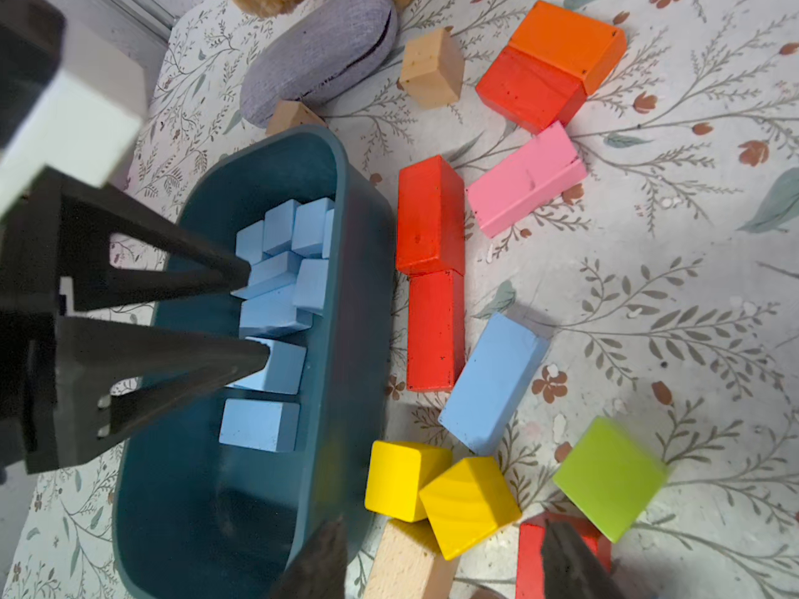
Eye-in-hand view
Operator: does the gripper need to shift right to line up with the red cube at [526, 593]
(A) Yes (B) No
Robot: (A) Yes
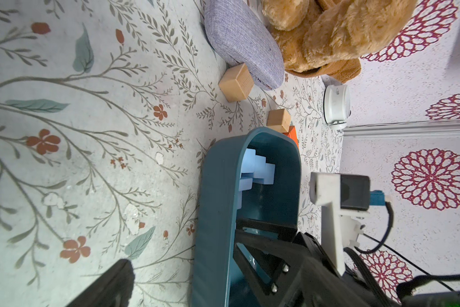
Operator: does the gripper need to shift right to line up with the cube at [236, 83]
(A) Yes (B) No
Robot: (A) Yes
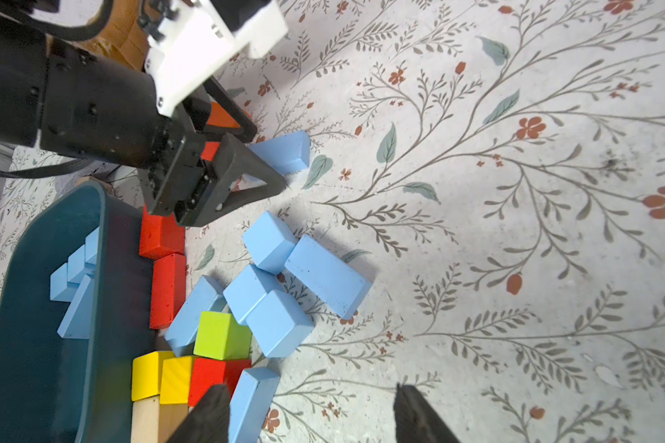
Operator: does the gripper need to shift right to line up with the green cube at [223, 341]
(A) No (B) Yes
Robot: (A) No
